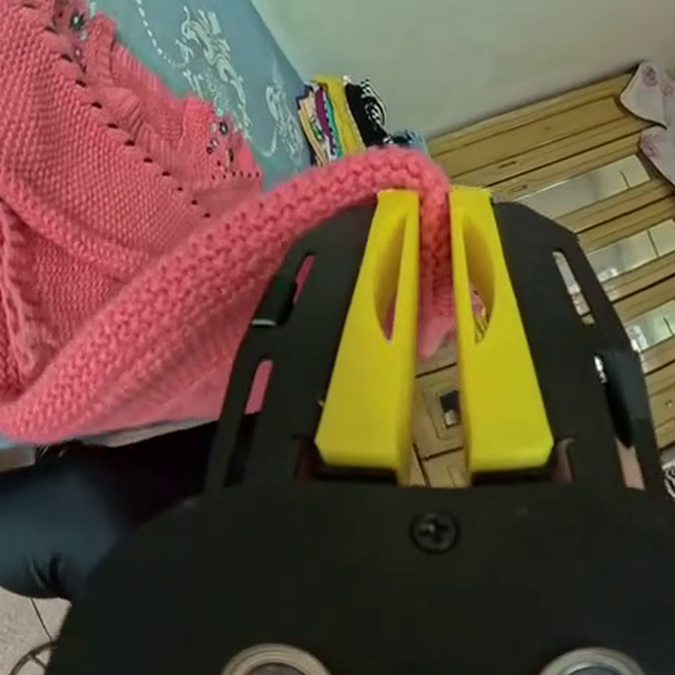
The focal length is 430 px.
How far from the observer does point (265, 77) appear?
101.8cm

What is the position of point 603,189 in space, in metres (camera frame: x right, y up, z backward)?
(1.348, 0.698, -1.820)

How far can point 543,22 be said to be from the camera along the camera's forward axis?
4.319ft

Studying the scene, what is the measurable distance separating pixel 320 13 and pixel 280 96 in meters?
0.35

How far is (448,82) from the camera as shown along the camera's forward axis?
5.433 feet

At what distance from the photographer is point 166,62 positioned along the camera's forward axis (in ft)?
1.87

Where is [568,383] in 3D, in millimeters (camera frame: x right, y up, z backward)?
(40, -10, -71)

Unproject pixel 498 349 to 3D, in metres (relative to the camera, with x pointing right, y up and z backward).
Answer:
(0.030, -0.003, -0.078)

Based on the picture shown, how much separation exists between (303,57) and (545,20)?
1.05m

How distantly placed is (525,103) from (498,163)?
1.423 ft

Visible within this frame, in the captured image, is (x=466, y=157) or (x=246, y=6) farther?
(x=466, y=157)

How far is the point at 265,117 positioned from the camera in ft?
3.14

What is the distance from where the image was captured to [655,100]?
1614mm

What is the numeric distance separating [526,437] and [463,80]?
80.55 inches

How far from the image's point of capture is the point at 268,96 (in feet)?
3.35

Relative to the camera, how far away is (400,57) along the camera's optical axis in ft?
4.69

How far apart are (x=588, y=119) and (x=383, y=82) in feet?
3.88

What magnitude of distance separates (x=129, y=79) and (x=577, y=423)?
557 mm

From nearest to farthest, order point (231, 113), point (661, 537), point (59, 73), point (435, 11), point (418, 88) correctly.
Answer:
point (661, 537) < point (59, 73) < point (231, 113) < point (435, 11) < point (418, 88)

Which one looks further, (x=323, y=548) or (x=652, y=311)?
(x=652, y=311)

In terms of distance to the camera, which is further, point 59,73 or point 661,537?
point 59,73

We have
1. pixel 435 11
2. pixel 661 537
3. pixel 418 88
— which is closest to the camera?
pixel 661 537

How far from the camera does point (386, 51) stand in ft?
4.52
